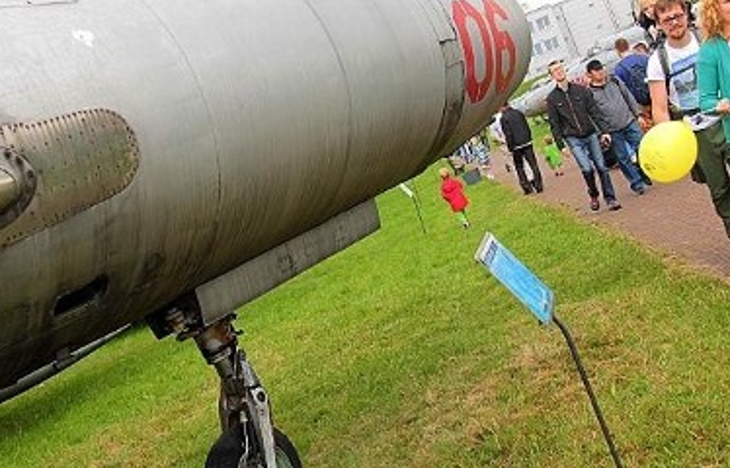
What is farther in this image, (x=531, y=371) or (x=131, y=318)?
(x=531, y=371)

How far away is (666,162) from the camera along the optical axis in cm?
522

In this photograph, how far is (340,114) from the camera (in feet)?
14.1

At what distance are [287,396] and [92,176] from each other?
16.7ft

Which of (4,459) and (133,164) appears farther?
(4,459)

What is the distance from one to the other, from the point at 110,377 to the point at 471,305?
232 inches

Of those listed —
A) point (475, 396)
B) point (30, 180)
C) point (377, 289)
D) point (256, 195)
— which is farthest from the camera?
point (377, 289)

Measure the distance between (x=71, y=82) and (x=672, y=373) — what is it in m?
3.52

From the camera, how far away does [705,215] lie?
9742 millimetres

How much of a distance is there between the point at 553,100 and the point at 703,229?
4.05 meters

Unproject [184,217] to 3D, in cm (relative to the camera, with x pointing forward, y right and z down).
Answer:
(365, -69, -6)

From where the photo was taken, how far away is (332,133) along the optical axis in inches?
169

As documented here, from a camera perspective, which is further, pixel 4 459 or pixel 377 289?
pixel 377 289

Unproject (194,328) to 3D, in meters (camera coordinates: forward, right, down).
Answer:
(4.63, -0.82, 0.46)

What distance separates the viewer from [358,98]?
4.42 m

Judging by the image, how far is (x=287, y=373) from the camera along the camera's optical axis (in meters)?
9.03

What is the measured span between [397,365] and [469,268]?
3678 mm

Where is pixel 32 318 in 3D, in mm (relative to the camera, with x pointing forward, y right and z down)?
(3343, -1160, 296)

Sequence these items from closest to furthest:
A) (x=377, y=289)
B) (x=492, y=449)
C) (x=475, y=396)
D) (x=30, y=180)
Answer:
(x=30, y=180) → (x=492, y=449) → (x=475, y=396) → (x=377, y=289)

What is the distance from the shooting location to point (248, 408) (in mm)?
4883

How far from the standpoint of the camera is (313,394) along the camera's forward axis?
778 cm

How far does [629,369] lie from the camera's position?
549 cm

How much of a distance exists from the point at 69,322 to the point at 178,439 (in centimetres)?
469
